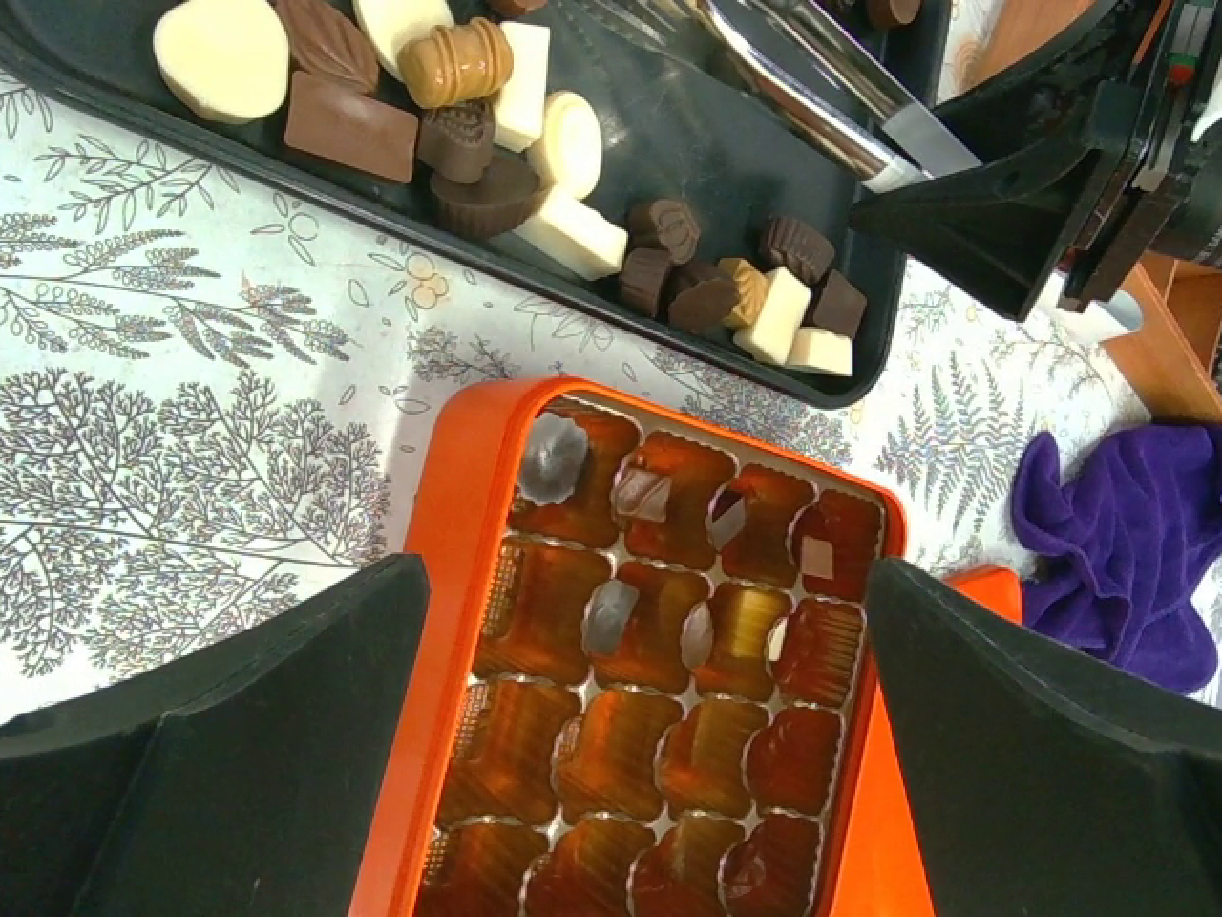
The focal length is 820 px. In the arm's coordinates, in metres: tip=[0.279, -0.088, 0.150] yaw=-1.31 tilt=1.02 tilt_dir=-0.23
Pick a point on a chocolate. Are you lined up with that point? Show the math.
Chocolate: pixel (348, 128)
Going straight down, the gripper lands at: (381, 515)
Offset right in the image ≈ -0.015 m
Offset up in the image ≈ 0.113 m
Image right, in the arm's axes = (cos(yaw), sin(yaw)) = (cos(-1.31), sin(-1.31)) = (0.258, -0.966)
Image up, in the arm's axes = (-sin(yaw), cos(yaw)) = (0.966, 0.258)
Move = offset right × image right + offset up × image up = -0.015 × (0.258, -0.966) + 0.113 × (0.966, 0.258) = (0.105, 0.044) m
New position = tip + move = (0.279, -0.088) + (0.105, 0.044) = (0.384, -0.044) m
Distance to move = √(0.105² + 0.044²) = 0.114 m
Lined up (within 0.02 m)? 0.114 ≥ 0.02, so no
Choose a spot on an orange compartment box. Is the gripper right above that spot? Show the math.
Orange compartment box: pixel (640, 688)
Going straight down, the gripper lands at: (381, 515)
Offset right in the image ≈ 0.075 m
Offset up in the image ≈ -0.059 m
Image right, in the arm's axes = (cos(yaw), sin(yaw)) = (cos(-1.31), sin(-1.31)) = (0.258, -0.966)
Image up, in the arm's axes = (-sin(yaw), cos(yaw)) = (0.966, 0.258)
Move = offset right × image right + offset up × image up = 0.075 × (0.258, -0.966) + (-0.059) × (0.966, 0.258) = (-0.038, -0.088) m
New position = tip + move = (0.279, -0.088) + (-0.038, -0.088) = (0.241, -0.176) m
Distance to move = √((-0.038)² + (-0.088)²) = 0.096 m
Lined up (within 0.02 m)? 0.096 ≥ 0.02, so no
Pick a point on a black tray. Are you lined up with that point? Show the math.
Black tray: pixel (697, 144)
Going straight down, the gripper lands at: (381, 515)
Offset right in the image ≈ 0.127 m
Offset up in the image ≈ 0.144 m
Image right, in the arm's axes = (cos(yaw), sin(yaw)) = (cos(-1.31), sin(-1.31)) = (0.258, -0.966)
Image up, in the arm's axes = (-sin(yaw), cos(yaw)) = (0.966, 0.258)
Move = offset right × image right + offset up × image up = 0.127 × (0.258, -0.966) + 0.144 × (0.966, 0.258) = (0.172, -0.086) m
New position = tip + move = (0.279, -0.088) + (0.172, -0.086) = (0.451, -0.174) m
Distance to move = √(0.172² + (-0.086)²) = 0.192 m
Lined up (within 0.02 m)? 0.192 ≥ 0.02, so no
